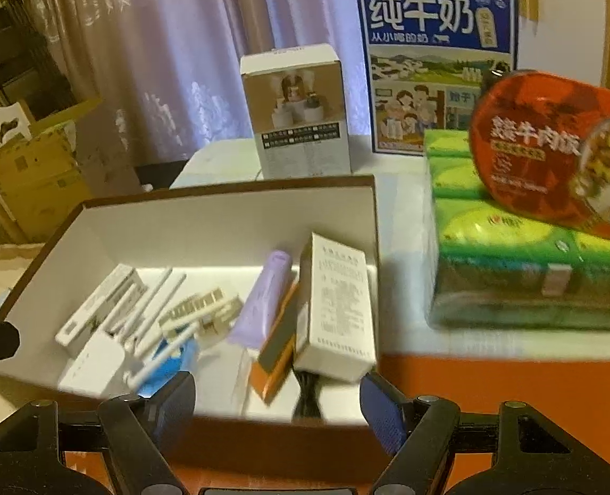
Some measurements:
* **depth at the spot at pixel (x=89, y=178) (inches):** 40.7
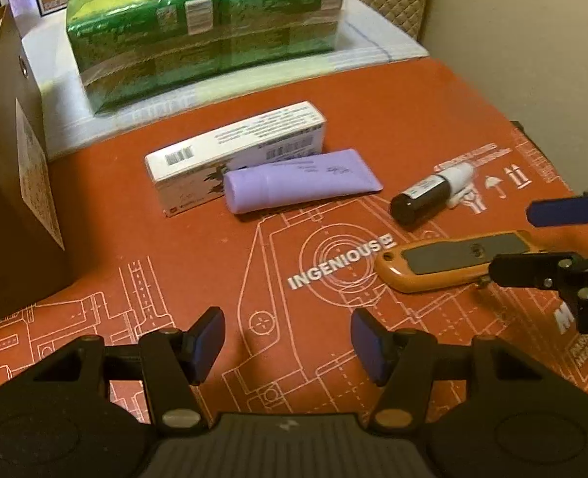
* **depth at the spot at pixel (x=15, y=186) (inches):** 5.7
